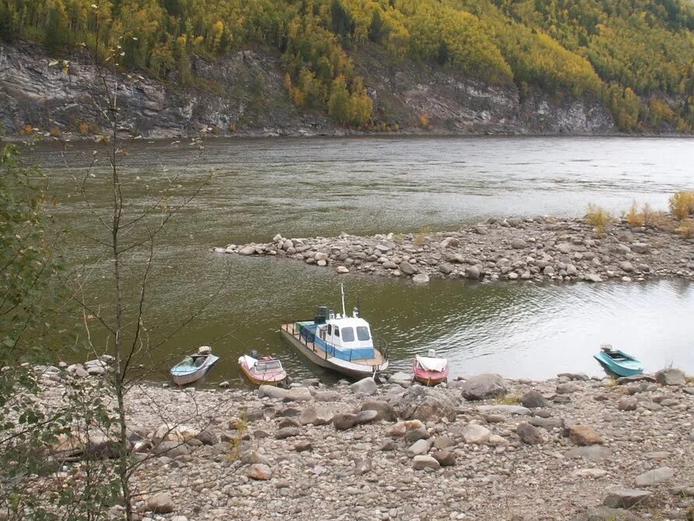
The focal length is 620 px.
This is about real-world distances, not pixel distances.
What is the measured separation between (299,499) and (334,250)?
2021 centimetres

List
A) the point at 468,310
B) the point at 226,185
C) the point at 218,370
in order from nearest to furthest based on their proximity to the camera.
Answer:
the point at 218,370 < the point at 468,310 < the point at 226,185

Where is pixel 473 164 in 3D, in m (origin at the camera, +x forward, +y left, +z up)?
(66.30, -13.48, 10.17)

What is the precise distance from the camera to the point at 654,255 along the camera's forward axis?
1156 inches

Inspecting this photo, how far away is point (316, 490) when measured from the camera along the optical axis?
28.4 feet

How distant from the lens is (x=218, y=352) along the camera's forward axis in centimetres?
1838

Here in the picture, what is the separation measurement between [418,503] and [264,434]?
12.1 feet

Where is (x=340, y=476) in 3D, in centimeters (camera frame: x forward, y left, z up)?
(905, 10, -315)

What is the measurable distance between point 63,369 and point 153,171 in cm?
4268

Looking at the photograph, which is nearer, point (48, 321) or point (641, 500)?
point (48, 321)

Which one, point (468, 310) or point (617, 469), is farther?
point (468, 310)

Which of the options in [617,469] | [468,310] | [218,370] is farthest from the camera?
[468,310]

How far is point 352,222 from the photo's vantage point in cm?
3542

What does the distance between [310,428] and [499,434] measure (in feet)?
10.8

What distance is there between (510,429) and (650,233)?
2511 cm

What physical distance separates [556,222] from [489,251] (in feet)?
20.9

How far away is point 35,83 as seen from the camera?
76.6m

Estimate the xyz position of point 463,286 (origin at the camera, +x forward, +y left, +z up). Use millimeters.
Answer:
(25473, -4773, -1060)

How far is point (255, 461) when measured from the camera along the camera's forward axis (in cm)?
947

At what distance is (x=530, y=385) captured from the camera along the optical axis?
50.5 feet

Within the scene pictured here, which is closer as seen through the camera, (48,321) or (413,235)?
(48,321)

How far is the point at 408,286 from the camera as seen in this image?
82.3ft

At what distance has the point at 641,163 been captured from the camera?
238 ft
